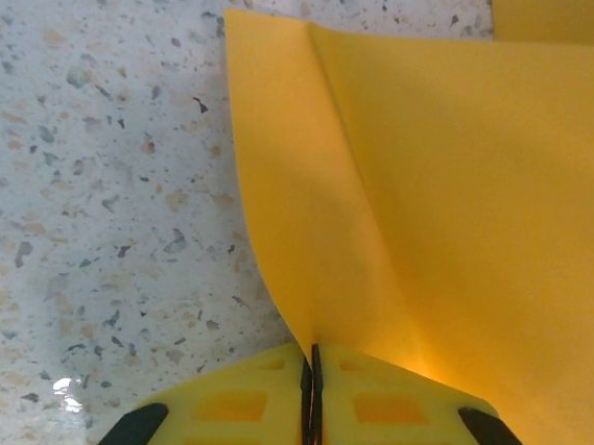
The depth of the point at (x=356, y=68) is 3.3 inches.
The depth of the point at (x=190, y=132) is 3.1 inches.
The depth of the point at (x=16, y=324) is 3.1 inches.
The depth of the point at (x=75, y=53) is 2.8 inches.
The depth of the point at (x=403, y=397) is 2.7 inches.
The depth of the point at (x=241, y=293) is 3.5 inches.
